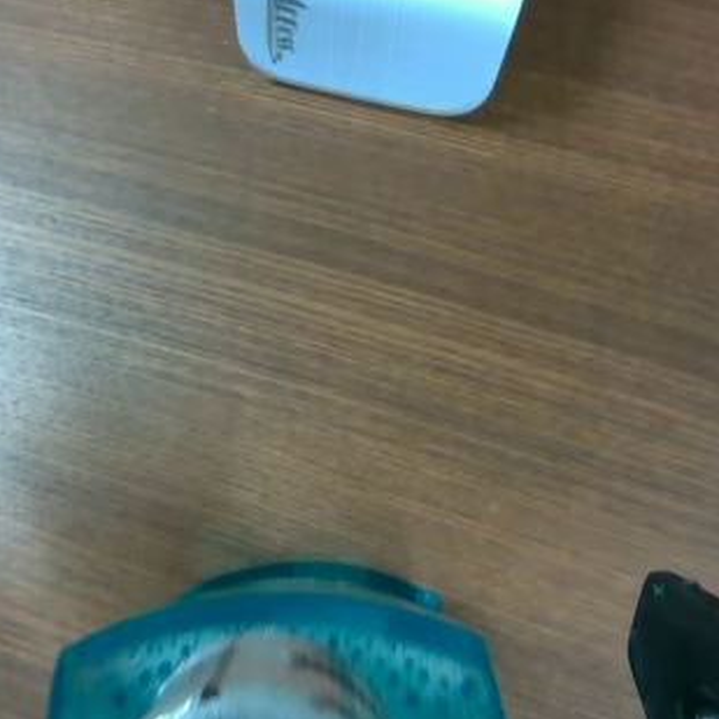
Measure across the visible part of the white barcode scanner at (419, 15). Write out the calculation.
True size ≈ 8.9 cm
Edge pixels: (238, 15), (520, 15)
Size in the image = 520 − 238 = 282 px
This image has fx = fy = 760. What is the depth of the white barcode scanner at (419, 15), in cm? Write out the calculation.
Distance from the camera = focal length × true size ÷ size in the image = 760 × 8.9 ÷ 282 = 24.0 cm
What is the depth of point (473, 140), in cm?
26.7
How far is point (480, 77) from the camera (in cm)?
24.1
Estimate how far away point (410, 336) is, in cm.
25.3
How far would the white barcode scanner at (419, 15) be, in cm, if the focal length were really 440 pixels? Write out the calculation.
Distance from the camera = focal length × true size ÷ size in the image = 440 × 8.9 ÷ 282 = 13.9 cm
